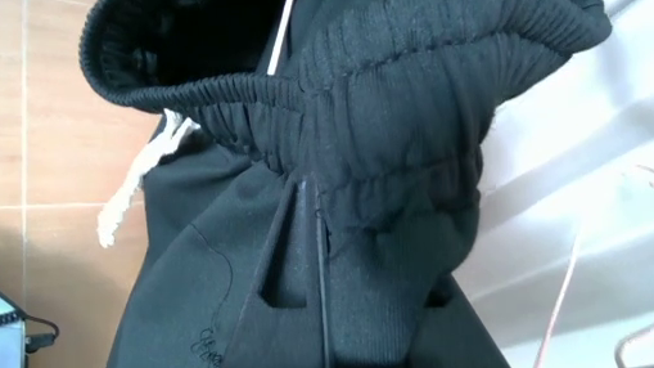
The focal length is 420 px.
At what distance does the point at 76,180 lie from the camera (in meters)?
1.154

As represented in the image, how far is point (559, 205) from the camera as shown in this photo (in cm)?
69.1

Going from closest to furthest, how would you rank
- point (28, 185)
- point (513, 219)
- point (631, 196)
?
point (631, 196)
point (513, 219)
point (28, 185)

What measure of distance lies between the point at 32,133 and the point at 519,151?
4.111 ft

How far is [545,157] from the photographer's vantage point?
0.739 meters

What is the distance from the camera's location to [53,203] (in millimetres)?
1093

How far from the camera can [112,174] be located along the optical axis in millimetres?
1224

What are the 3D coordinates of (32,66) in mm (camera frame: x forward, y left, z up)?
(1228, 903, 361)

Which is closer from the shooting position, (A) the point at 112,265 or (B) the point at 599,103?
(B) the point at 599,103

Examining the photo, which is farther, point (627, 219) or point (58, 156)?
point (58, 156)

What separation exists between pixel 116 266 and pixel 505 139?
3.370 ft

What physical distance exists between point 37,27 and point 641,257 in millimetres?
1667

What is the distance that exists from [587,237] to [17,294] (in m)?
1.223

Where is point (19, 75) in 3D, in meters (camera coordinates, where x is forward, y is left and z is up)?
(1.194, 0.919, 0.325)

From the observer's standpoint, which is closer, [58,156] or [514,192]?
[514,192]

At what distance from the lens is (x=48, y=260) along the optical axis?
1030mm

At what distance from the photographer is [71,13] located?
138.4 cm

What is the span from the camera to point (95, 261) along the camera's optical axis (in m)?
1.095

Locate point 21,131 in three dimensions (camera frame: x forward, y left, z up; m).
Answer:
(1.127, 0.866, 0.148)

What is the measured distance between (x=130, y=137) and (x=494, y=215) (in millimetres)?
1098

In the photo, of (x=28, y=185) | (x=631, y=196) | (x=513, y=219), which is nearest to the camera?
(x=631, y=196)

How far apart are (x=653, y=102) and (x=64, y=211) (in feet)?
4.255

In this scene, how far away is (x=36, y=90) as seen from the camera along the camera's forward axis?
1201 mm
